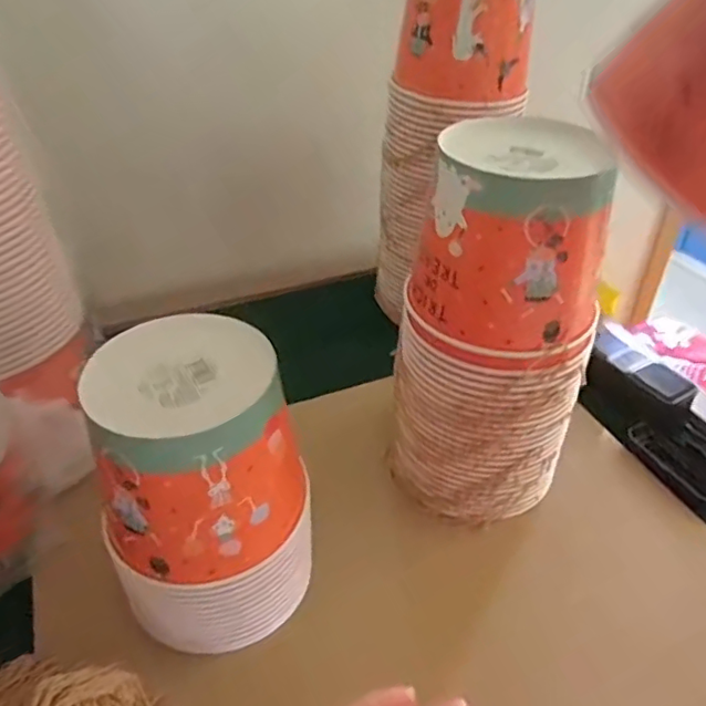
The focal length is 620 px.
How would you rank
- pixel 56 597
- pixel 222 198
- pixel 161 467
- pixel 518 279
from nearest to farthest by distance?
pixel 161 467, pixel 518 279, pixel 56 597, pixel 222 198

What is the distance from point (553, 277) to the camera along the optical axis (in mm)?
444

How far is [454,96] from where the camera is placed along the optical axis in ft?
2.166

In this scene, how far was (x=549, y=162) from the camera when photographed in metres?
0.447

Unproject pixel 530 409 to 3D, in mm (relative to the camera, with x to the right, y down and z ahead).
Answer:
(144, 46, 501)

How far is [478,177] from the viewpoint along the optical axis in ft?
1.367

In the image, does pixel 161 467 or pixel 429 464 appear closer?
pixel 161 467

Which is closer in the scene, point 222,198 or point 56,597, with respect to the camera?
point 56,597

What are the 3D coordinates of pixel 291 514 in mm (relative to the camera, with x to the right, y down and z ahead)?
(-46, 121, 463)

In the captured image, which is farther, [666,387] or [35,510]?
[666,387]

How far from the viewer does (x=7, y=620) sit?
0.541 m

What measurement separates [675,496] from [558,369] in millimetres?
250

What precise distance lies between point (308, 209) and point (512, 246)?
57.6 centimetres

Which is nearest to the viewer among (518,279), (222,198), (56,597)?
(518,279)

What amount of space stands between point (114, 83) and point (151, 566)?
0.674 metres

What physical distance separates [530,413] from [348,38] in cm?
61.7

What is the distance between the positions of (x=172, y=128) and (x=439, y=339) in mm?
588

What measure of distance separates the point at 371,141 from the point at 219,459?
2.163 ft

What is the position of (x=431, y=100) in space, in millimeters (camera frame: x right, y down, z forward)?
(86, -279, 681)

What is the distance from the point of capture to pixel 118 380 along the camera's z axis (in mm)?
417

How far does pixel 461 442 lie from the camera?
1.779 feet

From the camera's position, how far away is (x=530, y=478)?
56.8cm

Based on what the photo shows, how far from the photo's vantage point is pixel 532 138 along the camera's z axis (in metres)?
0.484
